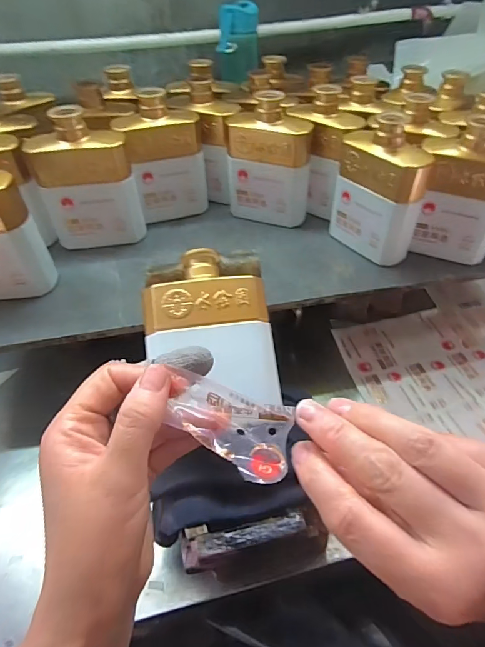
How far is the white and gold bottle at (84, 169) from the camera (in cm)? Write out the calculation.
Edges: (62, 105), (102, 248)
True size ≈ 18.7 cm
Apparent size = √((102 - 62)² + (248 - 105)²) = 148 px
Focal length ≈ 400 px
Depth = focal length × true size / apparent size = 400 × 18.7 / 148 = 50.5 cm
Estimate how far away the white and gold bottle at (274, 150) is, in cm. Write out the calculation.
Edges: (272, 90), (262, 223)
True size ≈ 18.8 cm
Apparent size = √((272 - 262)² + (223 - 90)²) = 133 px
Depth = focal length × true size / apparent size = 400 × 18.8 / 133 = 56.5 cm
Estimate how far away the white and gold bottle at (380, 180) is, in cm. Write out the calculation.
Edges: (399, 113), (364, 258)
True size ≈ 18.5 cm
Apparent size = √((399 - 364)² + (258 - 113)²) = 149 px
Depth = focal length × true size / apparent size = 400 × 18.5 / 149 = 49.7 cm
